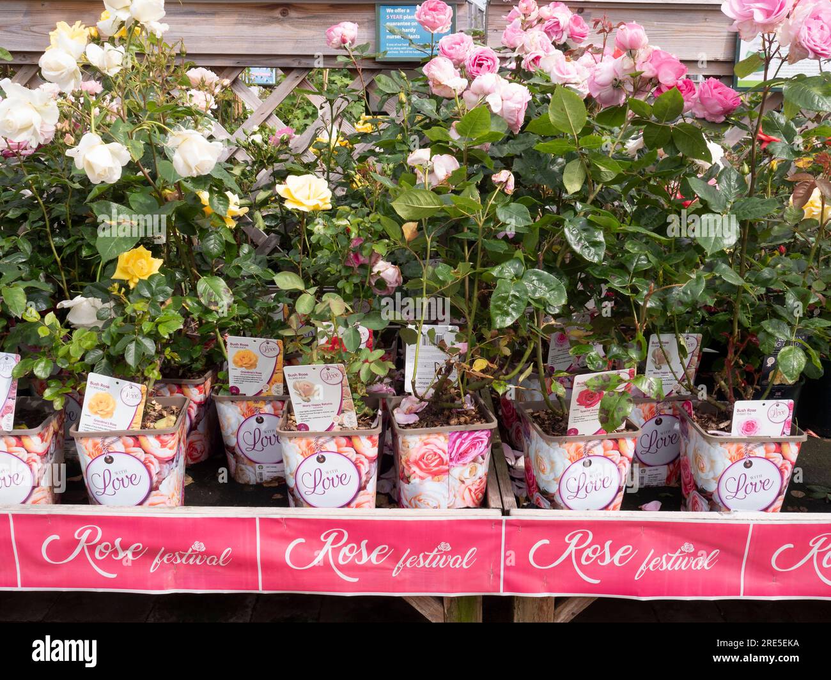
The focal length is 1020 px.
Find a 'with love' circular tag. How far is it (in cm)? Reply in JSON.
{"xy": [590, 483], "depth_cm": 180.2}
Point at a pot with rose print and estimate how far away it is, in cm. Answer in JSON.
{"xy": [734, 467], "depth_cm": 180.1}
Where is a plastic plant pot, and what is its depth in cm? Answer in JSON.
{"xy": [576, 465], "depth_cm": 178.9}
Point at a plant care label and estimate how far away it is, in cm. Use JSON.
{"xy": [321, 398], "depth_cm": 178.9}
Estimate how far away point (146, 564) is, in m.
1.753
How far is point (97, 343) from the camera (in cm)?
180.8
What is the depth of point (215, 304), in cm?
182.8
